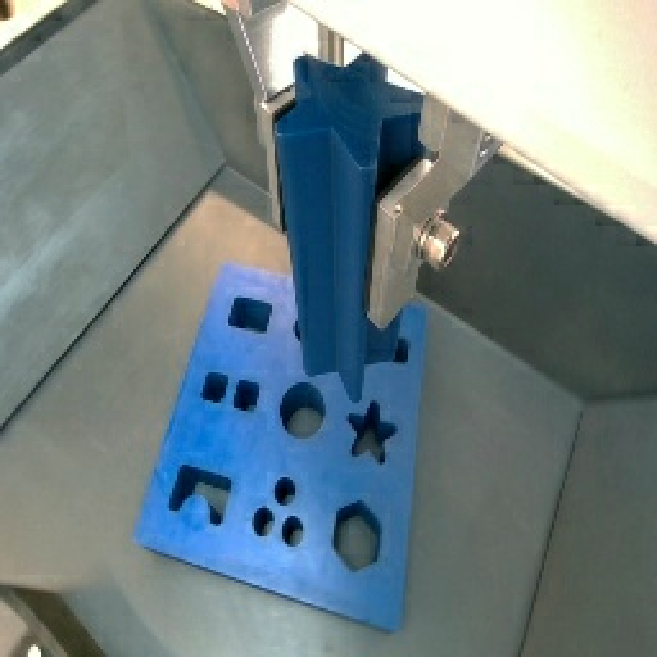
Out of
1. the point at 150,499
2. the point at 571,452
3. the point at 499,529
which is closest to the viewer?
the point at 150,499

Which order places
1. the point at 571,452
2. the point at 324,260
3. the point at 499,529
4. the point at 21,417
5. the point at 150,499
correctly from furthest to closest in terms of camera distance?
the point at 21,417, the point at 571,452, the point at 499,529, the point at 150,499, the point at 324,260

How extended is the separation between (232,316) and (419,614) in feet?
0.928

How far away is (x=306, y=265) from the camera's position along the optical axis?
13.7cm

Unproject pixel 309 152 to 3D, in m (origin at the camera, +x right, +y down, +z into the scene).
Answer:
(-0.003, -0.037, 0.113)

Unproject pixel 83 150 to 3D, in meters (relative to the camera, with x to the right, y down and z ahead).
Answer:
(-0.287, -0.161, 0.479)

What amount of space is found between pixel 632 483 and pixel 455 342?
0.611 feet

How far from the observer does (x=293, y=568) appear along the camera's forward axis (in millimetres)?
328

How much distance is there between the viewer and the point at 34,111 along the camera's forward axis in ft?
1.480

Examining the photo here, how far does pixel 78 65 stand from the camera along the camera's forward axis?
474 mm

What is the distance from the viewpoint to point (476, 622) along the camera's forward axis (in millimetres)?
352

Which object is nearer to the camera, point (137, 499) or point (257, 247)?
point (137, 499)

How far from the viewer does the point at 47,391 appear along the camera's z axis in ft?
1.481

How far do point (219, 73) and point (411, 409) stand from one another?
1.243ft

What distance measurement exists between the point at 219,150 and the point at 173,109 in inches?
2.80

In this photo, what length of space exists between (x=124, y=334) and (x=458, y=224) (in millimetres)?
391

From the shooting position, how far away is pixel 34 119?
45.1cm

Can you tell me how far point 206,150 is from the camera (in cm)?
56.3

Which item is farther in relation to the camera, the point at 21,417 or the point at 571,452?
the point at 21,417

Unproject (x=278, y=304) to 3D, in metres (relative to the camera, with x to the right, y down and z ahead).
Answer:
(-0.045, -0.019, 0.427)

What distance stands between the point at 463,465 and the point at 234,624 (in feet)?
0.808

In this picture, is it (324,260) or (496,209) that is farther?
(496,209)

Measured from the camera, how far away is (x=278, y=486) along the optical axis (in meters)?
0.359
